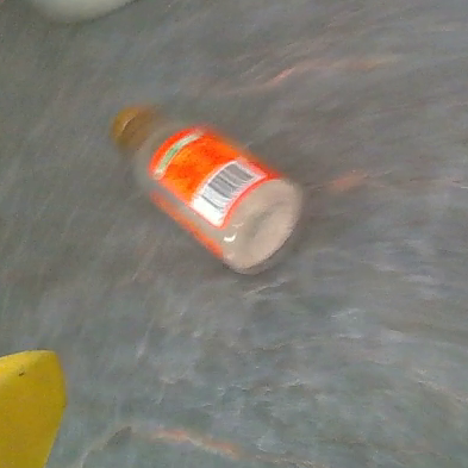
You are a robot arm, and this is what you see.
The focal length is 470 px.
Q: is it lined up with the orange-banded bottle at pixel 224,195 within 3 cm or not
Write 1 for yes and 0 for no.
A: 0
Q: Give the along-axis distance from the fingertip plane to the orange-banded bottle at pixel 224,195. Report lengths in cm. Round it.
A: Roughly 16 cm ahead of the tips.
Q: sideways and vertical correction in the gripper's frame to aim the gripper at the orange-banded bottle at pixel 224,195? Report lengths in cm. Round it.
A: You'd move 4 cm left and 4 cm down.
